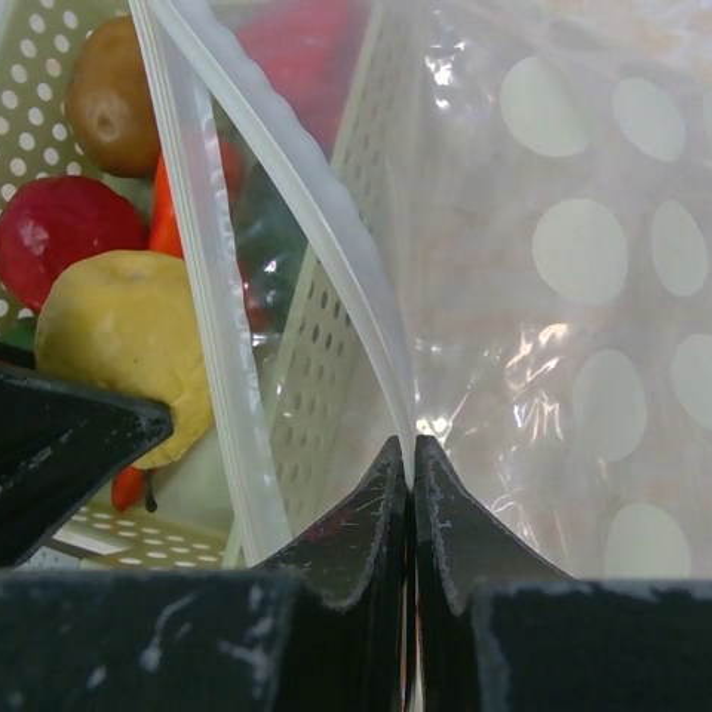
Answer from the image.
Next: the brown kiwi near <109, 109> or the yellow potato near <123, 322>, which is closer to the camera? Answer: The yellow potato.
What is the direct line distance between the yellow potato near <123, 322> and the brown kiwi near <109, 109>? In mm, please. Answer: 168 millimeters.
